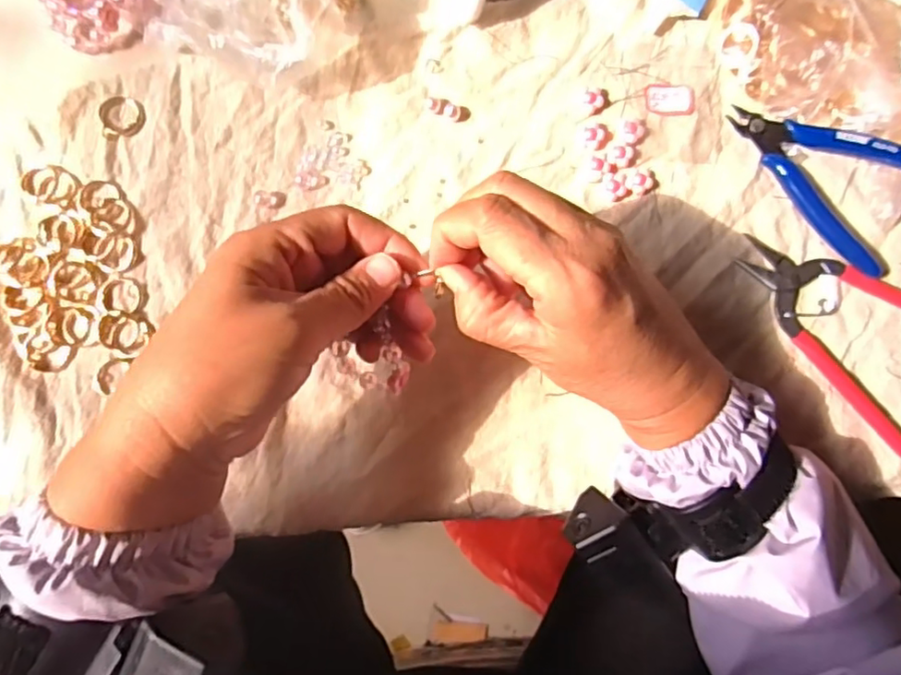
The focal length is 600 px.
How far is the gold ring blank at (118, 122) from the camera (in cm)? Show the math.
Endpoints: (98, 116), (147, 116)
Real size ≈ 2.7 cm
Size in the image = 147 − 98 = 49 px
Distance = focal length × real size / size in the image = 600 × 2.7 / 49 = 33.1 cm
